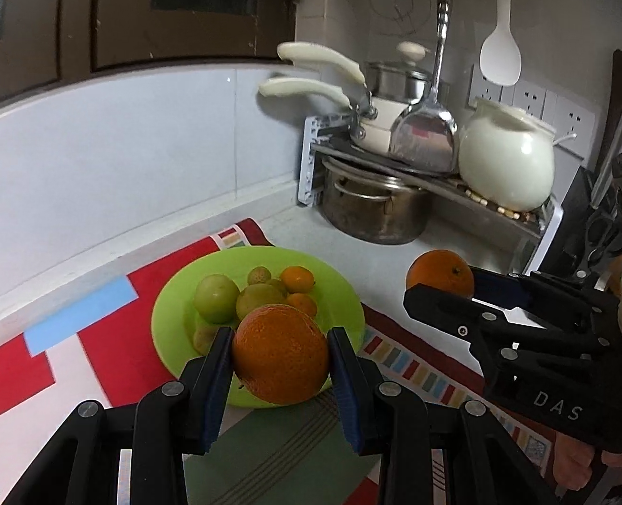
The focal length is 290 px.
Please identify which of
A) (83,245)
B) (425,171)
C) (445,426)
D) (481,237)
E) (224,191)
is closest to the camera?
(445,426)

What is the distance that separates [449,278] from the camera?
0.451 feet

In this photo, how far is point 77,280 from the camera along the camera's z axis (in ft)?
0.84

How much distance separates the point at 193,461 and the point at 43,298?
0.24m

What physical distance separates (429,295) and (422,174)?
0.30 metres

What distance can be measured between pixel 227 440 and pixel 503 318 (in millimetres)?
211

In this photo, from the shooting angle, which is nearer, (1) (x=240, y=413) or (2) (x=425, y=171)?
(1) (x=240, y=413)

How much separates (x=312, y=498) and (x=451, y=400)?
164 mm

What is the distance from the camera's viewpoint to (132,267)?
313mm

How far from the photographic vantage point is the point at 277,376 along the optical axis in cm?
9.1

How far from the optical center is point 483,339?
0.316 feet

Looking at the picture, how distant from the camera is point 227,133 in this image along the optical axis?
365 millimetres

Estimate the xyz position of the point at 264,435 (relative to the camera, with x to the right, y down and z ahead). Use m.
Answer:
(-0.034, 0.148, 0.202)

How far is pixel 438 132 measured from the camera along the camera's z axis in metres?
0.34

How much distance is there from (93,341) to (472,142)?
1.647 ft

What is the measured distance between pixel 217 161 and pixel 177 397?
36.3cm

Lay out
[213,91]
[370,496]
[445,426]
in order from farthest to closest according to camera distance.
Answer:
[213,91] → [370,496] → [445,426]

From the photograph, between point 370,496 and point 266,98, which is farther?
point 266,98

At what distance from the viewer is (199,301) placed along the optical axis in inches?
10.77

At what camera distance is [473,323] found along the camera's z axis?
0.11 metres

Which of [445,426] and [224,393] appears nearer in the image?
[445,426]

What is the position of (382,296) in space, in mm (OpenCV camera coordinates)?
(91, 55, 363)

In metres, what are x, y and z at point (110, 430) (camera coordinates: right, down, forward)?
(-0.053, 0.049, 0.054)
